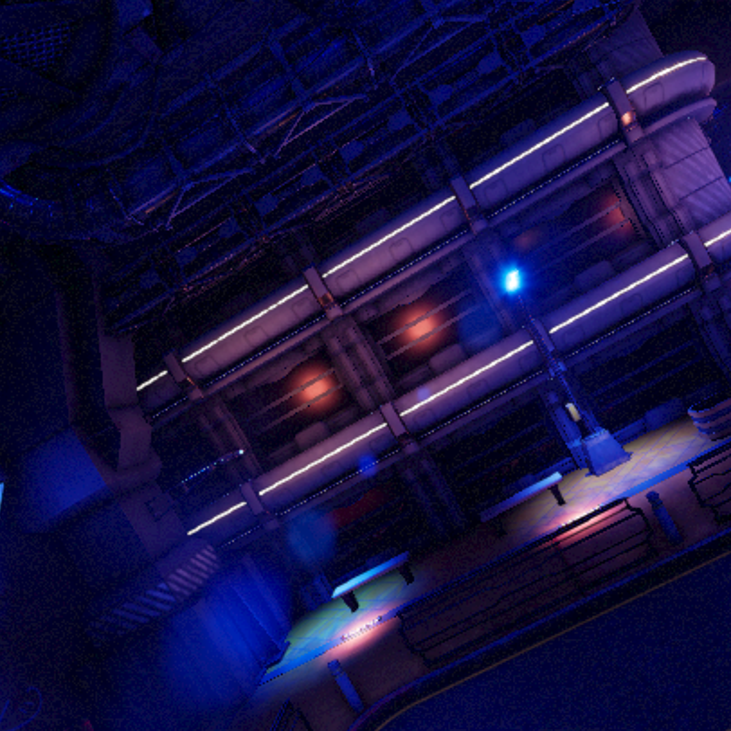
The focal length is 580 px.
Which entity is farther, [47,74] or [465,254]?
[465,254]

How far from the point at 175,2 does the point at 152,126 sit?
241cm

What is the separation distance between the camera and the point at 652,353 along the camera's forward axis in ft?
56.8

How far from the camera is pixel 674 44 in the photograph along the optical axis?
24377mm

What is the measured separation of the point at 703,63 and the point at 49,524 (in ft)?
72.5

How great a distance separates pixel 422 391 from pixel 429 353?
5.38 ft

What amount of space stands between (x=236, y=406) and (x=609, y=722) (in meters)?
14.7

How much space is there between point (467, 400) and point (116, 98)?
11.3 metres

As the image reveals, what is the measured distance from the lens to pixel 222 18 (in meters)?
11.8

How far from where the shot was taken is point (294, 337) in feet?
58.9

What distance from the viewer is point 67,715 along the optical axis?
1379cm

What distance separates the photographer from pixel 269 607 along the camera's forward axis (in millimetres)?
17253

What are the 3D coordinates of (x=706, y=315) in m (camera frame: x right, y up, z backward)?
(10.03, 1.37, -16.51)

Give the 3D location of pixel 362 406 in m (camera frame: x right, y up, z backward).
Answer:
(-0.02, -1.38, -18.14)

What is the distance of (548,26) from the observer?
46.7ft

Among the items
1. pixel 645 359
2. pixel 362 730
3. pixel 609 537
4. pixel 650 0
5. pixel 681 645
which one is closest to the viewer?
pixel 681 645

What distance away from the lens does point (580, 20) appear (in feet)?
46.9

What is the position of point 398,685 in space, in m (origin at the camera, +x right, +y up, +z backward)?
(0.66, -6.23, -10.55)

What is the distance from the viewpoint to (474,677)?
972 cm

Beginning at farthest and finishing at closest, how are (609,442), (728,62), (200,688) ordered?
(728,62) > (609,442) > (200,688)

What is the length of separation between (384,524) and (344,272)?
26.6ft

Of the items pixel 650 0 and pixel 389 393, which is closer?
pixel 389 393

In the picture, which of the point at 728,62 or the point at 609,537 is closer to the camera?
the point at 609,537
